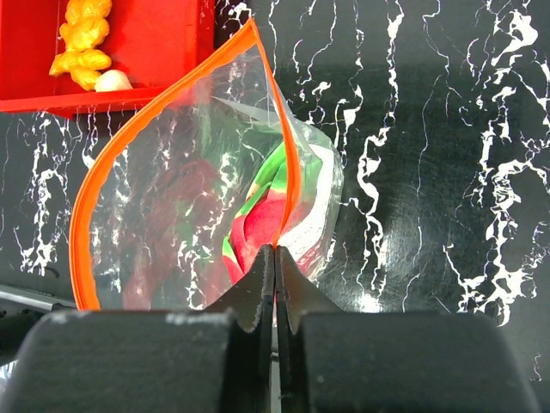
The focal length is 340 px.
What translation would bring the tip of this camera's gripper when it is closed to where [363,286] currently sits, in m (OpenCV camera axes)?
(0.096, 0.065, 0.226)

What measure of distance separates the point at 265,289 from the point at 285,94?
348 mm

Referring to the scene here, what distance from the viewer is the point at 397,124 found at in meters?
0.369

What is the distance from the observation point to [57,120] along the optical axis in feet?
1.624

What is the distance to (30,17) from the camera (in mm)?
456

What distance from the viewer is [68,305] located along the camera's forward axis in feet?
1.559

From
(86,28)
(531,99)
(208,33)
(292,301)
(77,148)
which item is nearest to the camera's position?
(292,301)

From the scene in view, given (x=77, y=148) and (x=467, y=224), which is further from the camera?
(x=77, y=148)

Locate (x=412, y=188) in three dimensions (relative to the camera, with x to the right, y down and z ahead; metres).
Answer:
(0.145, -0.024, 0.364)

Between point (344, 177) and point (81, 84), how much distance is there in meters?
0.376

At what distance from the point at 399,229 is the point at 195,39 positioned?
0.975 feet

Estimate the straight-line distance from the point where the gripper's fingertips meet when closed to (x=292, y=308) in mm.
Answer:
69

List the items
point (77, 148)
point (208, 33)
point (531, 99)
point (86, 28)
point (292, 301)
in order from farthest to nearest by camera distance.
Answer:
point (77, 148) → point (86, 28) → point (208, 33) → point (531, 99) → point (292, 301)

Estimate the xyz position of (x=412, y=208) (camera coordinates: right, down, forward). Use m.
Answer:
(0.146, -0.002, 0.363)

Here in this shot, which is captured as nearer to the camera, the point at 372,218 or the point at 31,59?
the point at 372,218

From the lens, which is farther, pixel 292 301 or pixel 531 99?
pixel 531 99

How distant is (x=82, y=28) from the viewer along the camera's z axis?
44.7 cm

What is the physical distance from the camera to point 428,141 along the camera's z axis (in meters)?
0.360

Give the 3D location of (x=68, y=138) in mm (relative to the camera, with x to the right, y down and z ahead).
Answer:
(-308, -106, 489)

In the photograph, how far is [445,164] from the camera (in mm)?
355

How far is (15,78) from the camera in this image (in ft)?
1.434

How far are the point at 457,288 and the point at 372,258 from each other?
91 millimetres

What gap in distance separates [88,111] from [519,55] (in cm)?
52.6

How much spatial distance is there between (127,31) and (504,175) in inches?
19.63

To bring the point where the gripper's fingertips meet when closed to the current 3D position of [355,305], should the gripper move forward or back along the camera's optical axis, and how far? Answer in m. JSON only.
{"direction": "forward", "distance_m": 0.228}

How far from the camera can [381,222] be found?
1.219 feet

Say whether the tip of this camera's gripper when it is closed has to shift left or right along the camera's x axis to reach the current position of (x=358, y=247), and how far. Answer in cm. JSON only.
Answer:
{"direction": "right", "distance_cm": 9.2}
